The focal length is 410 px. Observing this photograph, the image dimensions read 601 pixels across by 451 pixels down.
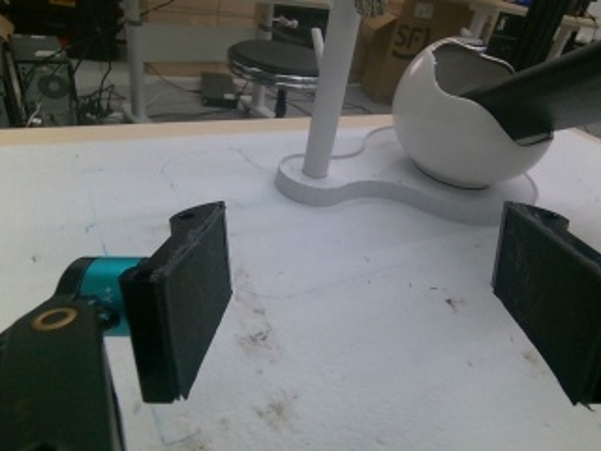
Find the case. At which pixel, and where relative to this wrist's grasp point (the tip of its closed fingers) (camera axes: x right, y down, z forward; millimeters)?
(588,79), offset (157, -96, 121)

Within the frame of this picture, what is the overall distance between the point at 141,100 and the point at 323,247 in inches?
65.37

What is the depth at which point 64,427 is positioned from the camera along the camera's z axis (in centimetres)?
4.9

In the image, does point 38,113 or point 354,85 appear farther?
point 354,85

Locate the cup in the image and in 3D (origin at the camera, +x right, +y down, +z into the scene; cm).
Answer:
[449,126], at (11.1, -7.3, 29.4)

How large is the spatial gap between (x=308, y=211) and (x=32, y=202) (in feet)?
0.578

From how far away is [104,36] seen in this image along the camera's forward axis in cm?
231.3

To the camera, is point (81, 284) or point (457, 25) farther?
point (457, 25)

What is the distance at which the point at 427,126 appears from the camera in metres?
0.305

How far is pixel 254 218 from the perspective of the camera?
0.283 metres

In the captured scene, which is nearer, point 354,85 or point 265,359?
point 265,359

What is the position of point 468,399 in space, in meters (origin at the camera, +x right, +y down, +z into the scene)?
(0.080, 0.083, 0.188)

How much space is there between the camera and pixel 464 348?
21.4cm

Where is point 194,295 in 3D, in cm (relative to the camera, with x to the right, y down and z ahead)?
(-2.1, 1.4, 8.4)

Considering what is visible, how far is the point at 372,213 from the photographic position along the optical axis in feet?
1.028

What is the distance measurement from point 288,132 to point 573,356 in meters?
0.366

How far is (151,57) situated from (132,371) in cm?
172.7

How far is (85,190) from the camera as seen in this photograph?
0.280 meters

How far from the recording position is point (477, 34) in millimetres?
2055
